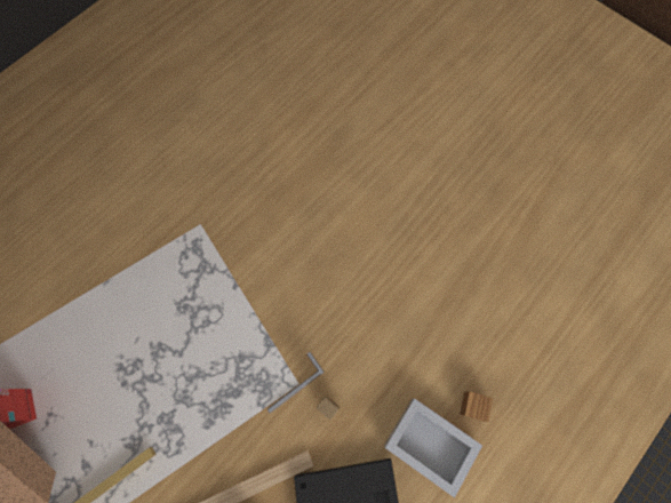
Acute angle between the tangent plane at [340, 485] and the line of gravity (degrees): 90
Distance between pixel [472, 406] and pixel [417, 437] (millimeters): 69
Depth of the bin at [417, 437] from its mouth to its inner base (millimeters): 17
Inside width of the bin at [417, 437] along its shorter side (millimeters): 42
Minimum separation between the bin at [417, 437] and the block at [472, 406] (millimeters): 16
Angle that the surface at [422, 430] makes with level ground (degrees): 0
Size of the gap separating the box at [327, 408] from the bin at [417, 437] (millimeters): 62
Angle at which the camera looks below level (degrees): 74
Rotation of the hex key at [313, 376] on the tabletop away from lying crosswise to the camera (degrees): 36
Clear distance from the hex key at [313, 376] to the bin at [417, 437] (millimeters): 98
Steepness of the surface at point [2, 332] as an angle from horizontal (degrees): 0
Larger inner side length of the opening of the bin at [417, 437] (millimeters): 67
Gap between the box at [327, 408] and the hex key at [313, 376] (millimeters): 23
